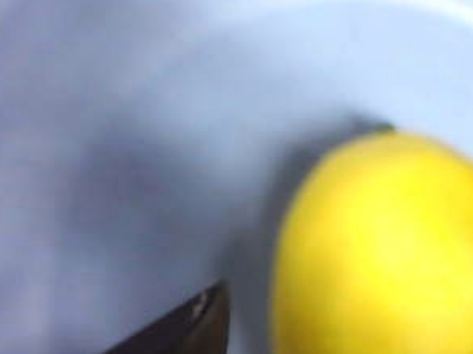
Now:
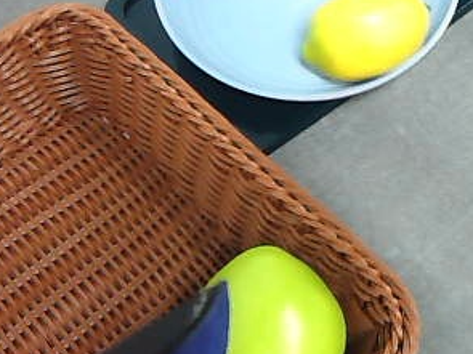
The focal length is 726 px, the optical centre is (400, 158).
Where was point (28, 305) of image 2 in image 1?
out of view
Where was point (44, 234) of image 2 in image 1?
out of view
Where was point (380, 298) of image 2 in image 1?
out of view
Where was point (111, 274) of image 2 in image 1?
out of view
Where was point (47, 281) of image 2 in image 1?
out of view
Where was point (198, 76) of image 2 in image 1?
out of view
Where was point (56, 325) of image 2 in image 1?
out of view
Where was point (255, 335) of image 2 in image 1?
out of view
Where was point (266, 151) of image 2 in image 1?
out of view
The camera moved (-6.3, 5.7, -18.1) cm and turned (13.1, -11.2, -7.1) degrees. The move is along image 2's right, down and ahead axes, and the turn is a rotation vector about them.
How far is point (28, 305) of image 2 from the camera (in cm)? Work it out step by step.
Same point in image 1: out of view, so can't triangulate
Depth: about 38.7 cm
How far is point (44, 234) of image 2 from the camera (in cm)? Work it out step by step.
Same point in image 1: out of view, so can't triangulate
Depth: about 40.7 cm
